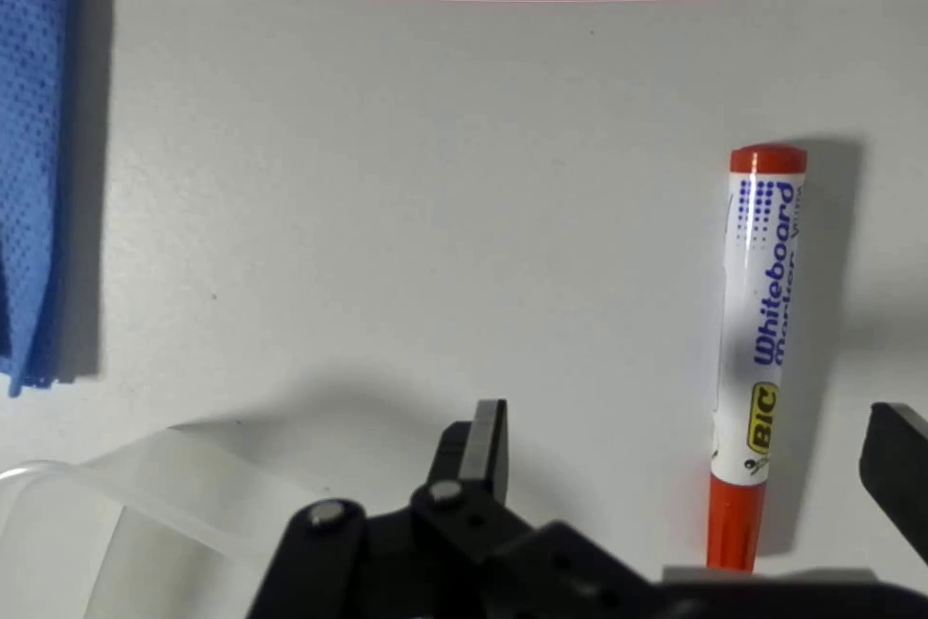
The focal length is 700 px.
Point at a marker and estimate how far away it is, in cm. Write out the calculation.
Pixel: (755, 317)
Edges: (719, 355), (783, 361)
Size in pixels = sqrt((783 - 719)**2 + (361 - 355)**2) = 64 px
Physical size ~ 1.8 cm
Distance from the camera = focal length * physical size / size in pixels = 700 * 1.8 / 64 = 19.7 cm
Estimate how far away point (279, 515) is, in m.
0.252
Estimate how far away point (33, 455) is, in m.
0.251
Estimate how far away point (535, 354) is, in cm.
22.6
